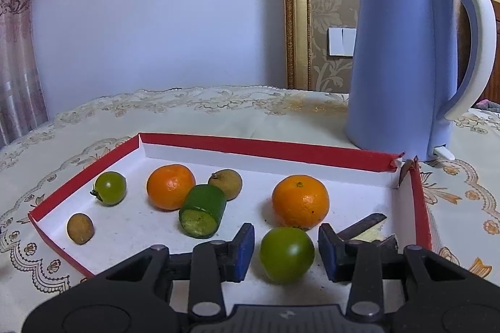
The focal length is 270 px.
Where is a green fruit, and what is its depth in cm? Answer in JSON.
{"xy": [286, 249], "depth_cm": 15.4}
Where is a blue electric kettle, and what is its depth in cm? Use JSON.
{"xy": [405, 101], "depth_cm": 27.7}
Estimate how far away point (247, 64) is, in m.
0.902
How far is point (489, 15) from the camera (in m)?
0.172
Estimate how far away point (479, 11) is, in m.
0.173
